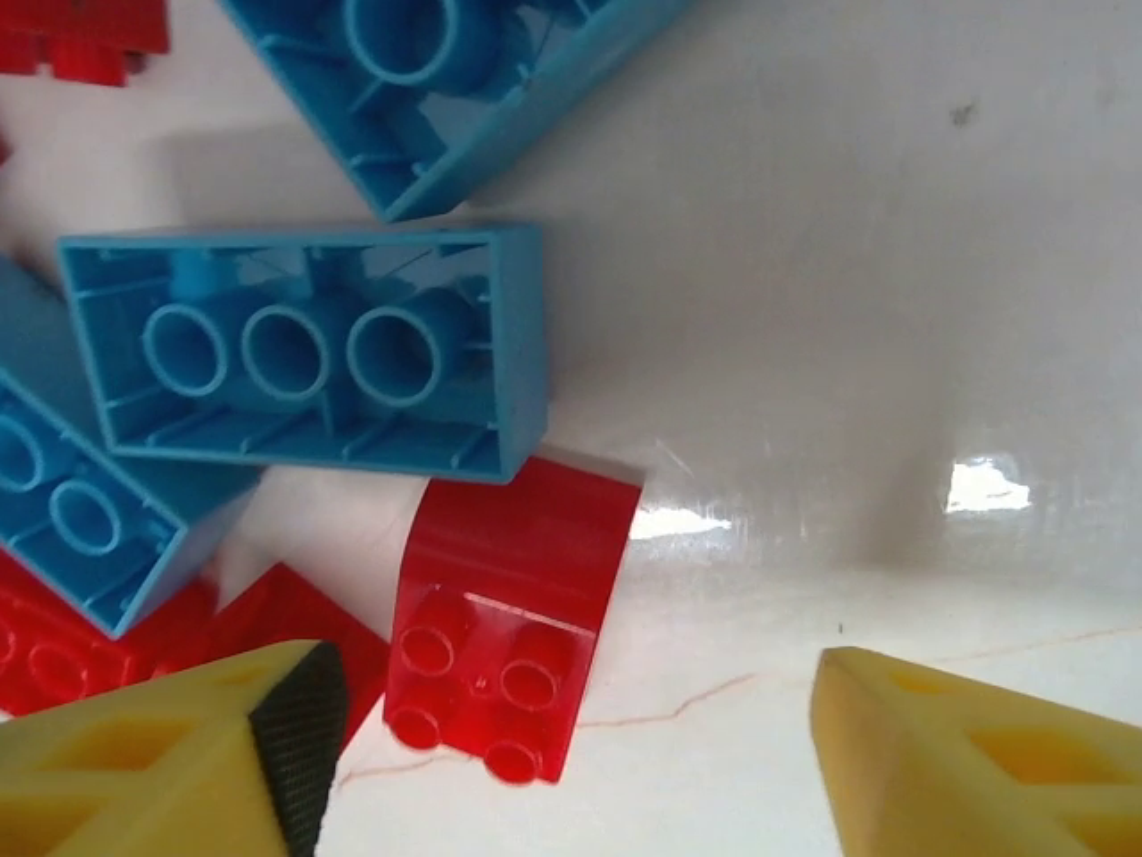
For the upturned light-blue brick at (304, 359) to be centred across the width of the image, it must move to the right.
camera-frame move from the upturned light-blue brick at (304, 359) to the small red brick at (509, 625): 2.9 cm to the right, 3.9 cm down and 0.4 cm forward
